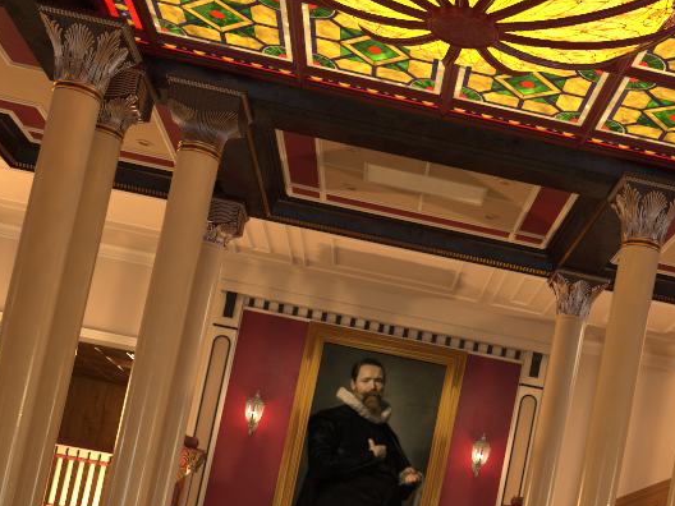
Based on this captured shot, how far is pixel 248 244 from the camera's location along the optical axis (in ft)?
54.6

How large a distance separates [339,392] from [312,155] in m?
6.30

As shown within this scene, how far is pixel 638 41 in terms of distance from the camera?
760cm

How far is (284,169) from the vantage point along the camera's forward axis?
1266cm

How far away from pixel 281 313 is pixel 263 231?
8.29 ft

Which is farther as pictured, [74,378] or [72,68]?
[74,378]

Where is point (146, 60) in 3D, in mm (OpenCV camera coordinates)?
(-1636, -1587, 10466)

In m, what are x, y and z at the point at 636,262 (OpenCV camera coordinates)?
(2.61, 0.06, 9.75)

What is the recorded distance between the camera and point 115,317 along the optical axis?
717 inches

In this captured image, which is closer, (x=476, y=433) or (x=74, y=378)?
(x=476, y=433)

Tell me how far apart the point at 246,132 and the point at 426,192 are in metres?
2.28

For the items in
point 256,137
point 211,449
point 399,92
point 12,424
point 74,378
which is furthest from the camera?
point 74,378

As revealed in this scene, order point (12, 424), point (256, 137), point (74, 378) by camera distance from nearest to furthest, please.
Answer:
point (12, 424) < point (256, 137) < point (74, 378)

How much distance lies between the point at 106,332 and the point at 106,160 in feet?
27.5

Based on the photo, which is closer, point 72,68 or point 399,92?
point 72,68

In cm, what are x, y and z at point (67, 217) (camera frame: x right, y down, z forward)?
(-205, -22, 911)

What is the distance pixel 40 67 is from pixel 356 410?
788 centimetres

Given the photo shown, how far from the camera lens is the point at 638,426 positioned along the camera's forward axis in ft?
57.9

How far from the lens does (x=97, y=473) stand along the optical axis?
898 inches

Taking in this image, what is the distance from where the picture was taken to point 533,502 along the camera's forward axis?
12.3 metres

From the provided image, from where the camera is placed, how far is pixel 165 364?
960 cm

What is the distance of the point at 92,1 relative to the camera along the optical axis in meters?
9.78

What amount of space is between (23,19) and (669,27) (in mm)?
5091
